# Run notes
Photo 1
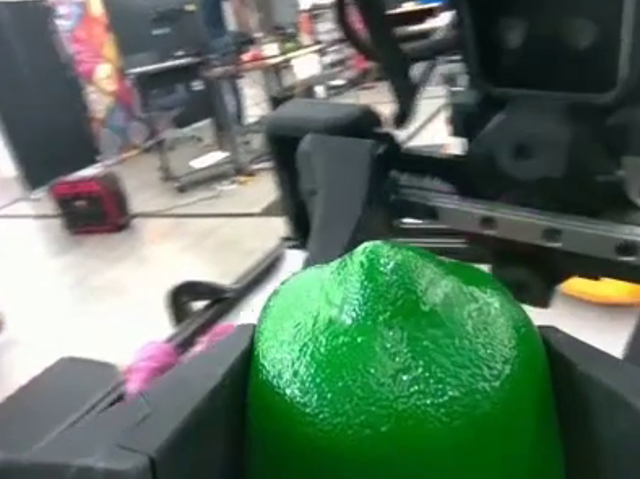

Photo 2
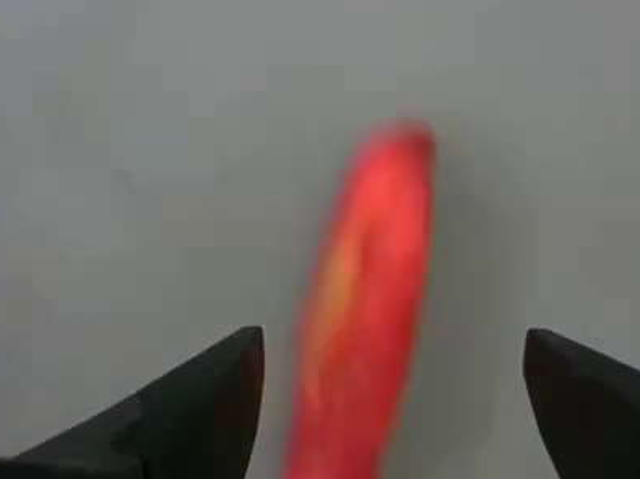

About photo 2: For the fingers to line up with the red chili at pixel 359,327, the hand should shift 0.3 inches to the left.
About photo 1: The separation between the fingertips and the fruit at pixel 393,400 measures 1.3 inches.
